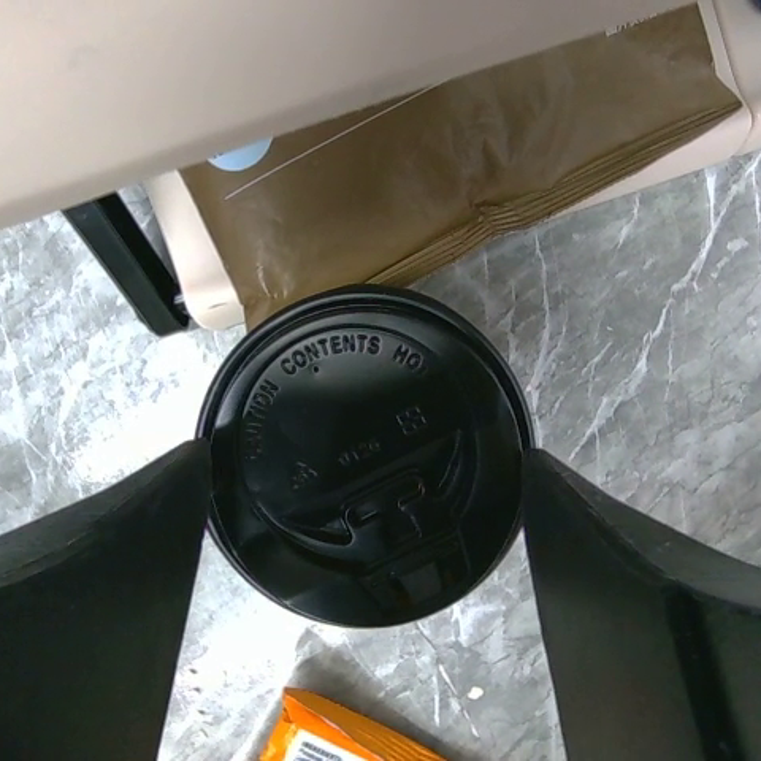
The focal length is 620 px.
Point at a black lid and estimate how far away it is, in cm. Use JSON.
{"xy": [367, 420], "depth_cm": 15.5}
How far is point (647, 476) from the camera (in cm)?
27.5
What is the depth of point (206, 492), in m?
0.133
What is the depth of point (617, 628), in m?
0.081
